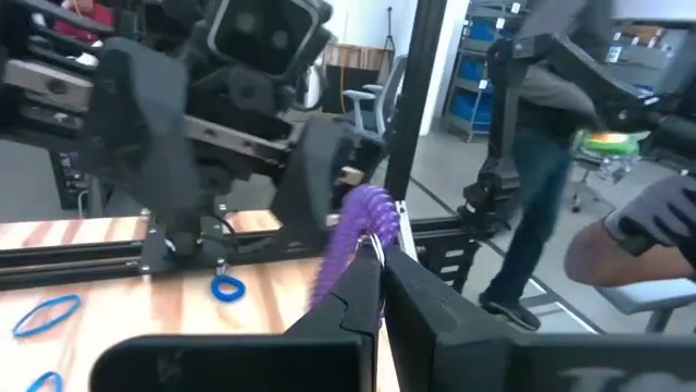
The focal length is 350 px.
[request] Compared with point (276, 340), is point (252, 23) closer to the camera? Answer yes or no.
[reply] No.
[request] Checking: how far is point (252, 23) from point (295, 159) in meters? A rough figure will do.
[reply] About 0.07 m.
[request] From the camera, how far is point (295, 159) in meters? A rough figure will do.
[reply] About 0.18 m.
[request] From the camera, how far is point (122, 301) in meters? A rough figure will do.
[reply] About 0.50 m.
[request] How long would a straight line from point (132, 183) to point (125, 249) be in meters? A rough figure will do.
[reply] About 0.53 m.
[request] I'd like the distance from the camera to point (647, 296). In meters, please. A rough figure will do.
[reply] About 0.76 m.
